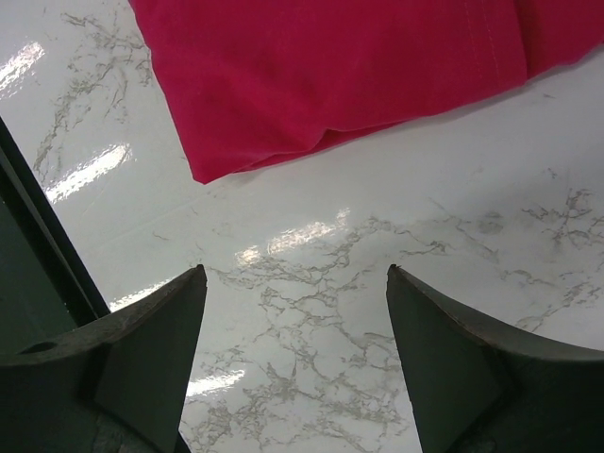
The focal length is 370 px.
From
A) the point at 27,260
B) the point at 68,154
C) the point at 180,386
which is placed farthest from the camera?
the point at 27,260

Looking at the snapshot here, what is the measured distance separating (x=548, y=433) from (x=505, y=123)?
166 mm

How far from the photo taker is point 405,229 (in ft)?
0.701

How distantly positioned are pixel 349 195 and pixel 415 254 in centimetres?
5.2

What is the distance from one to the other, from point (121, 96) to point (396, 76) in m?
0.174

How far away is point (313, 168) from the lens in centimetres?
21.7

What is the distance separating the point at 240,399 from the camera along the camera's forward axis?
0.284 m

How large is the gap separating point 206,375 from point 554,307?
0.240 meters

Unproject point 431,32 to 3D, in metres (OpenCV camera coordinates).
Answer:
(0.061, -0.090, 0.170)

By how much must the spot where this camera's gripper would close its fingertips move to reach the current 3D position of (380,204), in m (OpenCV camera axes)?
(0.048, -0.034, 0.064)

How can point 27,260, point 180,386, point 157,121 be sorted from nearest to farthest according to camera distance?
point 180,386
point 157,121
point 27,260

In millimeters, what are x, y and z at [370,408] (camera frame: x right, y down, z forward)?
(49, 125, 254)

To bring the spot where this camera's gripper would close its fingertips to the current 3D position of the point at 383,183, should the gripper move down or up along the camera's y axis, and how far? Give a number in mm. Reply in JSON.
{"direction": "up", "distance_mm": 46}

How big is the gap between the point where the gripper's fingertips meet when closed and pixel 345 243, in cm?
8.2

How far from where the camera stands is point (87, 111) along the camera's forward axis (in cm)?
24.7

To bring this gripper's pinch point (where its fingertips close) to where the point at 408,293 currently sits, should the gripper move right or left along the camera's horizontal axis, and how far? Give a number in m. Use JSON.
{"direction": "right", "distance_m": 0.037}

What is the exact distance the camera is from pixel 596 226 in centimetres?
18.7

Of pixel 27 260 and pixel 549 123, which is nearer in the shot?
pixel 549 123

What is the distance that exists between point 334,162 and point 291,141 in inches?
1.22

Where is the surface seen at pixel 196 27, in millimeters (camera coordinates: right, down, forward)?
(-53, -103, 189)

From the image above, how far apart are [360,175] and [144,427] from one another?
0.530ft

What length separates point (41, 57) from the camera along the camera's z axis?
0.244 meters

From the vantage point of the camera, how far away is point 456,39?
16.9 centimetres

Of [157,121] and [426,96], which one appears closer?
[426,96]

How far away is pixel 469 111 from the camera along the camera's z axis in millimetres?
188

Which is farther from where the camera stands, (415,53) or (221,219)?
(221,219)

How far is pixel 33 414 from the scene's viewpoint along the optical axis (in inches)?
2.20
